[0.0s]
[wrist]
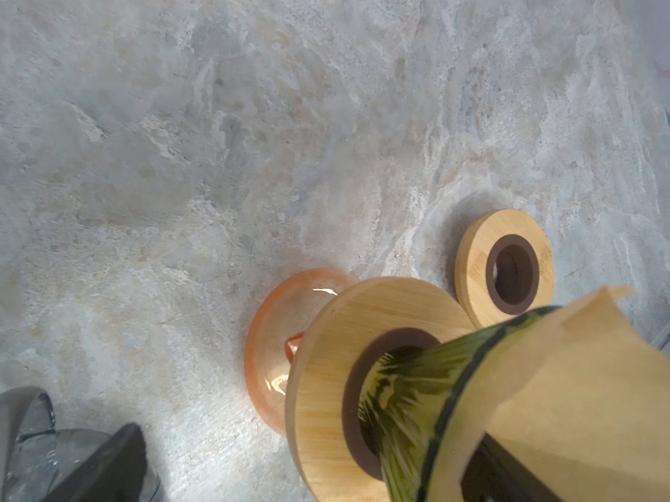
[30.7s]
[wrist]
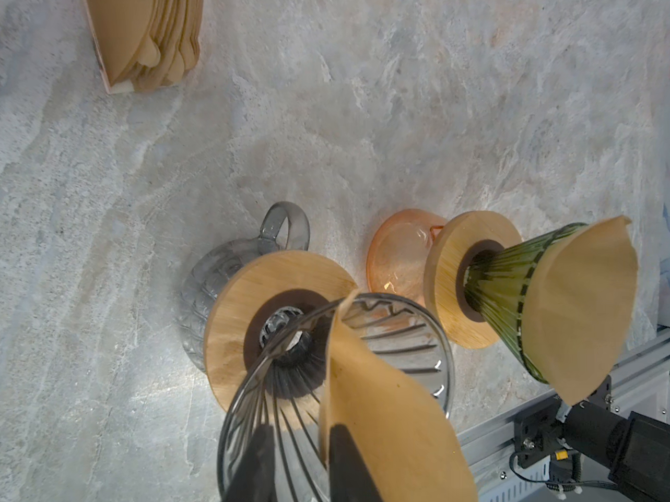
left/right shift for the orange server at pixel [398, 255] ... 10 centimeters right
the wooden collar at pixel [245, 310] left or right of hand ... left
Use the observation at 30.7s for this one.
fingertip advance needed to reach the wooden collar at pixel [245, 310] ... 9 centimeters
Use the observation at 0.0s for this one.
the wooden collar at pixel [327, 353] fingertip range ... 5 centimeters
